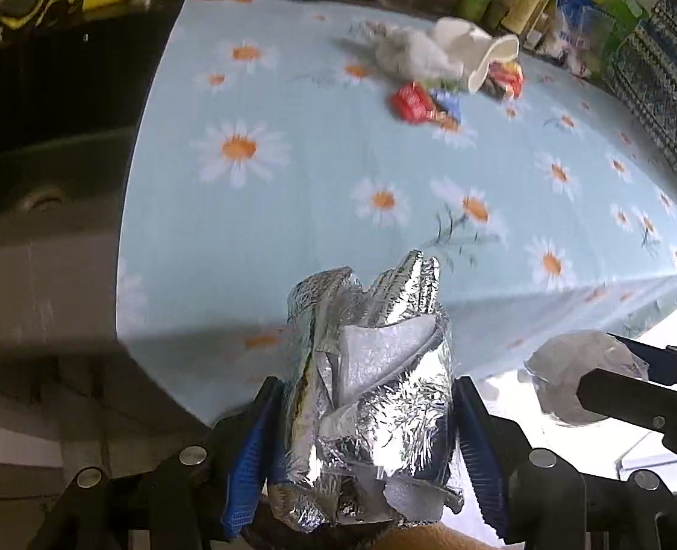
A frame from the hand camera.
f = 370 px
How far off is pixel (314, 418) from whoever took this picture? Answer: 8.5 centimeters.
Pixel (122, 231) or pixel (445, 327): which one is farther away from the camera? Answer: Pixel (122, 231).
What distance is there between pixel (122, 231) and pixel (491, 81)? Answer: 38.5 centimeters.
Would pixel (373, 188) be farther from the viewpoint than pixel (632, 219)? (yes/no) Answer: No.
